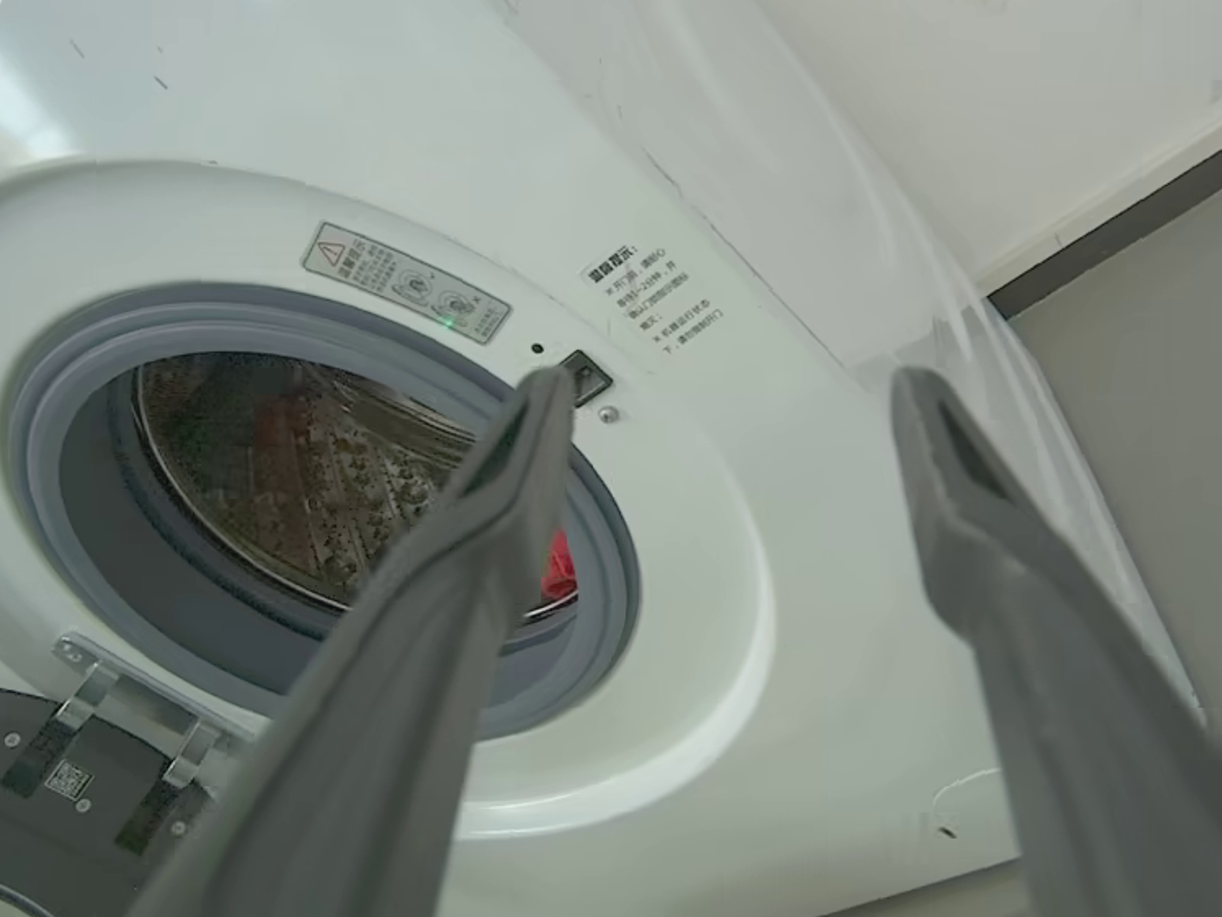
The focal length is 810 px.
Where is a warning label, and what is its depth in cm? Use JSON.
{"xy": [647, 286], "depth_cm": 30.5}
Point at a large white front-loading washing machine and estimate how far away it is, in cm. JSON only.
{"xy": [321, 123], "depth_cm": 27.8}
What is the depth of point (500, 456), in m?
0.10
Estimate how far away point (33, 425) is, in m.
0.39
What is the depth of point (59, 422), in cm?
39.0
